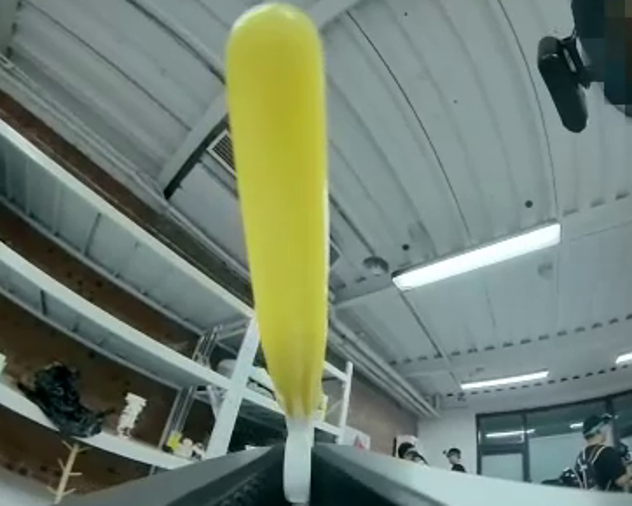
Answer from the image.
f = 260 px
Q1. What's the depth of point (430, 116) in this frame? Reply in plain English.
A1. Point (430, 116) lies at roughly 160 cm from the camera.

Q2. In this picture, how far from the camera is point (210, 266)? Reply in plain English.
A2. The camera sees point (210, 266) at a depth of 218 cm.

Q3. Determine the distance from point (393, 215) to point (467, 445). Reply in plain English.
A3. The estimated distance from point (467, 445) to point (393, 215) is 488 cm.

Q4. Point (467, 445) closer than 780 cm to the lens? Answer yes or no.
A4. Yes.

